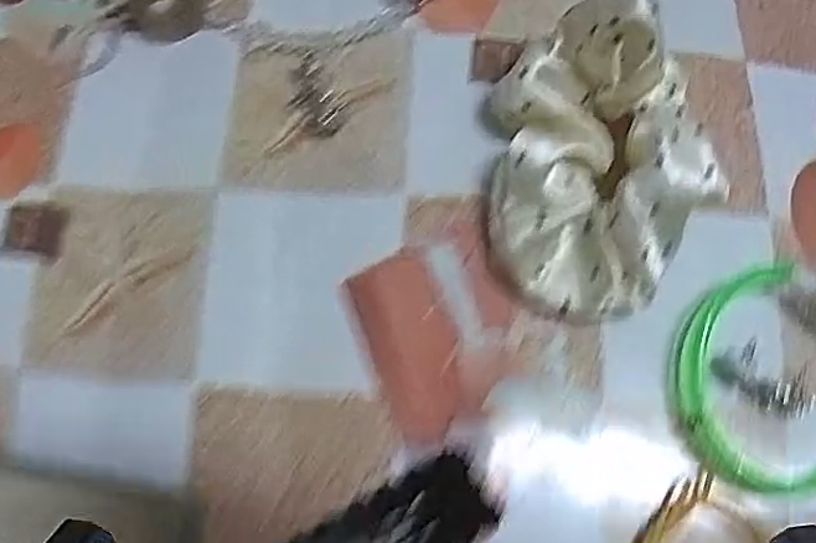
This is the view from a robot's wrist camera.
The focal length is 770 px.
**How wide does the cream scrunchie measure (centimeters)?**
6.9

